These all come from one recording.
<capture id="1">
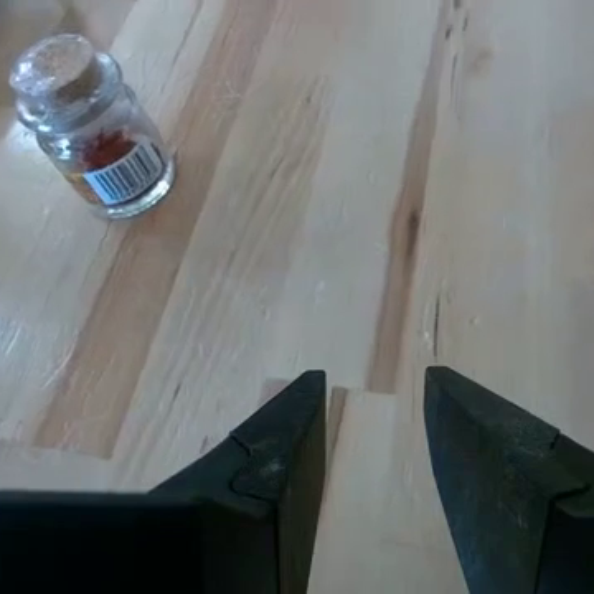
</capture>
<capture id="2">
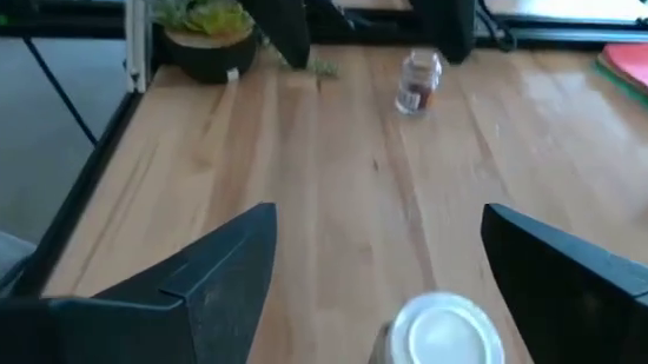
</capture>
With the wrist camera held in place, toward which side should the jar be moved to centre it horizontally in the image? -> left
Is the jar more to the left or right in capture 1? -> left
